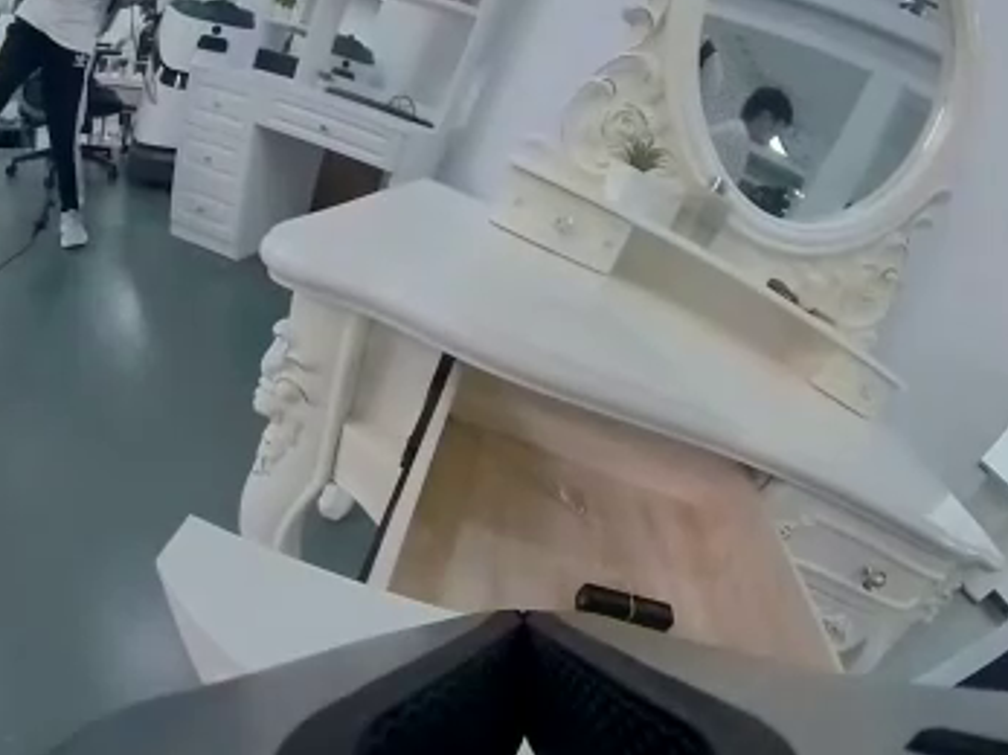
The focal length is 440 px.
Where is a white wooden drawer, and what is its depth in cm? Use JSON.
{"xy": [541, 210], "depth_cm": 52.5}
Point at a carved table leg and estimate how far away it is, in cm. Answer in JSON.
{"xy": [309, 373], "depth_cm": 33.9}
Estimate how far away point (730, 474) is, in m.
0.435
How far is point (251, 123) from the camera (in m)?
1.355
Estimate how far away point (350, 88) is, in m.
1.762
